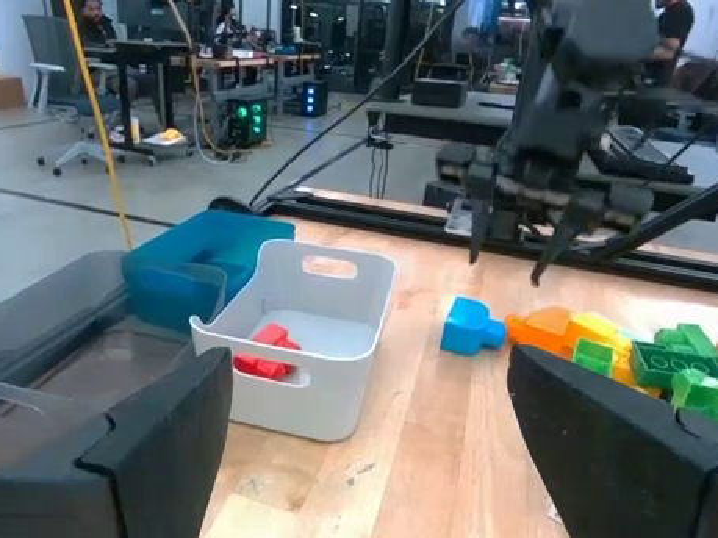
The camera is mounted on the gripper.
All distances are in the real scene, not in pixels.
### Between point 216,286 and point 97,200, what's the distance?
333.3 centimetres

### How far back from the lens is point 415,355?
50.4 centimetres

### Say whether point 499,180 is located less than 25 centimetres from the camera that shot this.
No

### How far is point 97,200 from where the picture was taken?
330.5 centimetres

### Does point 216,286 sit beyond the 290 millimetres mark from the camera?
Yes

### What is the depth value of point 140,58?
359.0 centimetres

